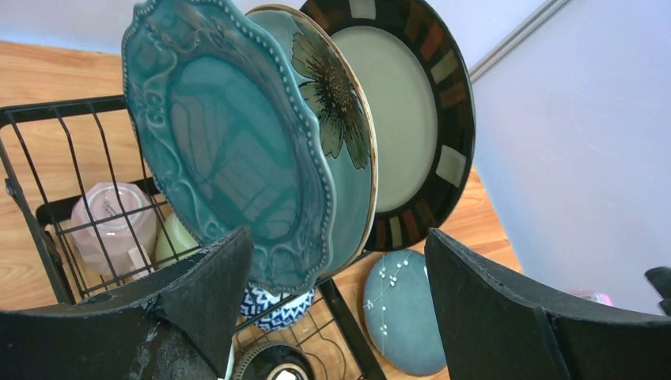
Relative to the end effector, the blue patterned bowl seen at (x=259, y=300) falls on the left.
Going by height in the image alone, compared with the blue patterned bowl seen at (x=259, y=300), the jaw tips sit higher.
